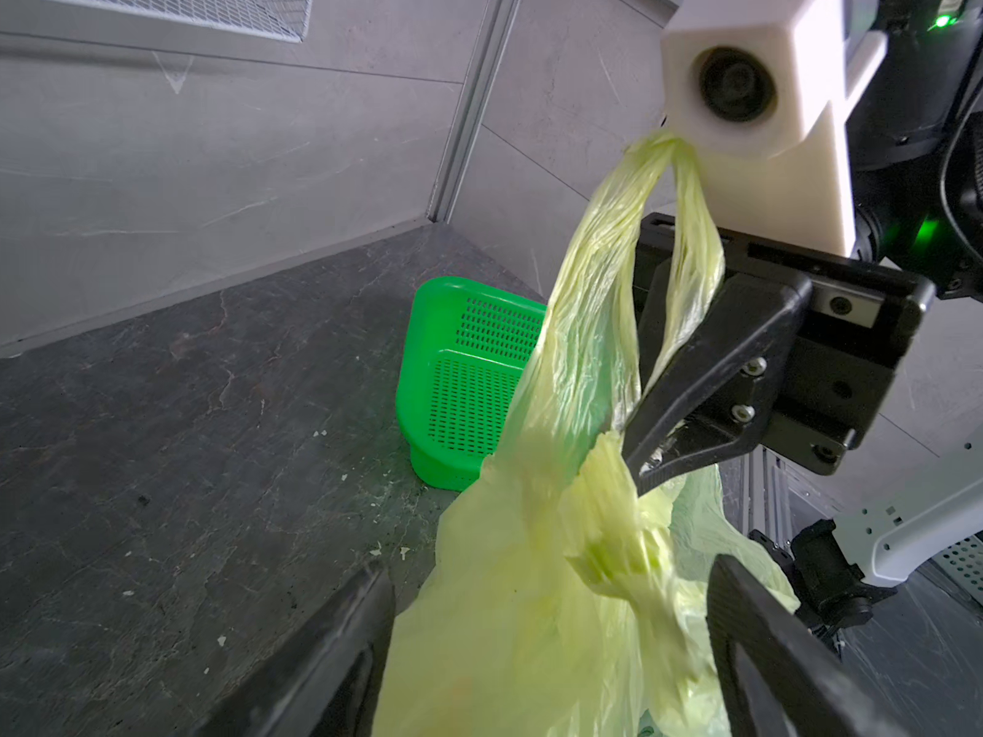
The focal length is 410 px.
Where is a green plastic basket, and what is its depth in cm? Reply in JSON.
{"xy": [475, 326], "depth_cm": 56.6}
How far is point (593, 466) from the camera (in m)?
0.109
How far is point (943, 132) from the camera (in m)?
0.163
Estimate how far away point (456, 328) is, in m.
0.559
